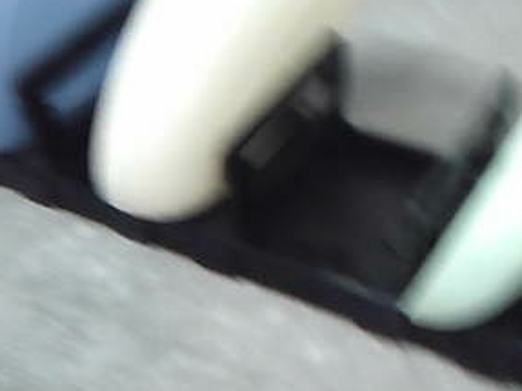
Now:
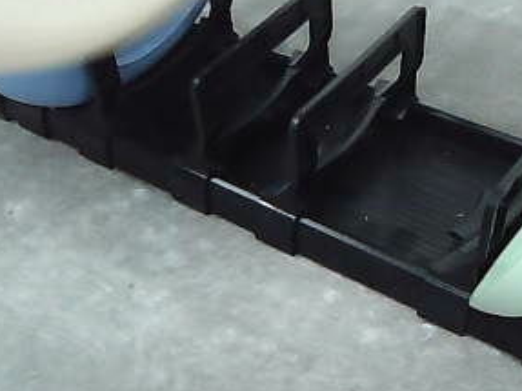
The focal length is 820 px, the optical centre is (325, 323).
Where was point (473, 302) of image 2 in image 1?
[408, 309]
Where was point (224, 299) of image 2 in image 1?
[173, 327]
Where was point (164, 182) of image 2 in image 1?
[107, 218]
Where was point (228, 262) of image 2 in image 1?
[175, 292]
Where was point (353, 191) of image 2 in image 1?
[293, 216]
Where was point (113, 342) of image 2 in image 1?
[66, 377]
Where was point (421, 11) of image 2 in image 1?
[345, 41]
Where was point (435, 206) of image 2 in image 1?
[373, 225]
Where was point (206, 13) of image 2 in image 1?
hidden
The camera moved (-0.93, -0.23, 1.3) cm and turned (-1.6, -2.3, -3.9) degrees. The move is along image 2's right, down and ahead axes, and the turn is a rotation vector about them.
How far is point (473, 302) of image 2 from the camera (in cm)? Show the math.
In image 1: (408, 309)
Lens distortion: small
Corrected for the turn = (408, 309) rotated by (1.6, 2.3, 3.9) degrees = (443, 293)
Disparity in x = 443 - 473 = -30 px
Pixels from centre = 443 - 325 = 118 px
Depth = (focal length · move right - pixels from centre · move ahead) / disparity = (820 · (-0.93) - 118 · 1.3) / (-30) = (-762.6 - 153.4) / (-30) = -916 / (-30) = 30.5 cm
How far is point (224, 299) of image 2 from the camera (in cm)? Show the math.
In image 1: (173, 327)
Lens distortion: small
Corrected for the turn = (173, 327) rotated by (1.6, 2.3, 3.9) degrees = (208, 295)
Disparity in x = 208 - 224 = -16 px
Pixels from centre = 208 - 325 = -117 px
Depth = (focal length · move right - pixels from centre · move ahead) / disparity = (820 · (-0.93) - (-117) · 1.3) / (-16) = (-762.6 - (-152.1)) / (-16) = -610.5 / (-16) = 38.2 cm
